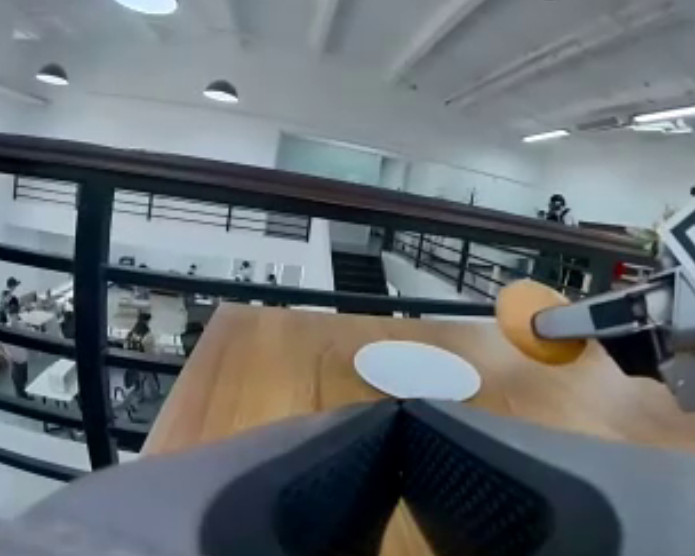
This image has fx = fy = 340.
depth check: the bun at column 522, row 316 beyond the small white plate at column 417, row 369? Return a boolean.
false
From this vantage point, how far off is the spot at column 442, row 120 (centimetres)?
Close to 581.4cm.
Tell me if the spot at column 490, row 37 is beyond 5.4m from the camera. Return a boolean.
false
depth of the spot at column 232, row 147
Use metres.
Looks like 5.681m.
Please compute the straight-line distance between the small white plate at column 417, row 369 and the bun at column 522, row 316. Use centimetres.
~17.2cm
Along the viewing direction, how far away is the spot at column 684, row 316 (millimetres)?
175mm, roughly.
